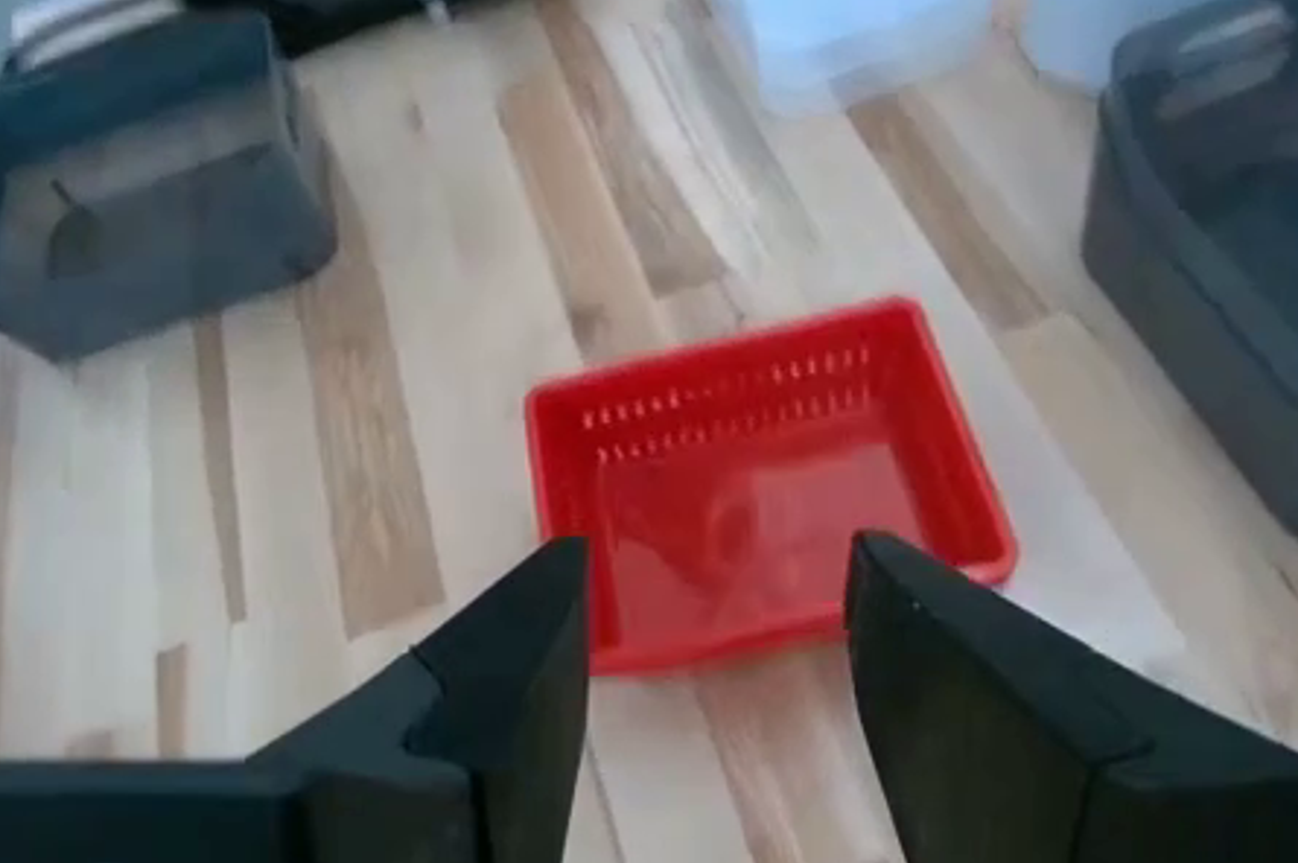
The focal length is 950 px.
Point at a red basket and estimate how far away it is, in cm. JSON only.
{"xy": [745, 447], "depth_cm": 40.7}
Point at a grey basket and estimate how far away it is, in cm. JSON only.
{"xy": [123, 205], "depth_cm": 58.4}
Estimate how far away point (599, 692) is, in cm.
38.1
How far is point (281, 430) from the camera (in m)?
0.478
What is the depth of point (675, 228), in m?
0.494
